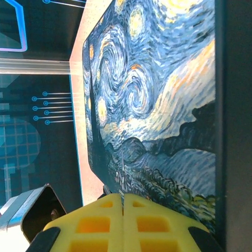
### how much deeper in the frame is point (81, 140) than the box at (161, 105)
Give it in cm. A rough figure will do. Tell me briefly.
Point (81, 140) is farther by 55 cm.

### Which is the more faraway one, point (200, 155) or point (48, 44)? Tell me briefly.
It's point (48, 44).

### At what distance from the camera does point (212, 191) appear (cm)? A rough figure will do. Tell me briefly.
The camera is 6 cm from point (212, 191).

### In three-dimensional space, how far apart are point (200, 155) and the box at (161, 105) (cm)? A rough figure will do. Tell me briefly.
About 3 cm apart.

### In three-dimensional space, how far apart are point (48, 44) and point (102, 71) (cm)? A rough figure will do. Tell me briefly.
It's about 61 cm.

### I'd like the distance from the camera to point (63, 16). Give it in cm. A rough figure will do. Tell me briefly.
It's roughly 55 cm from the lens.

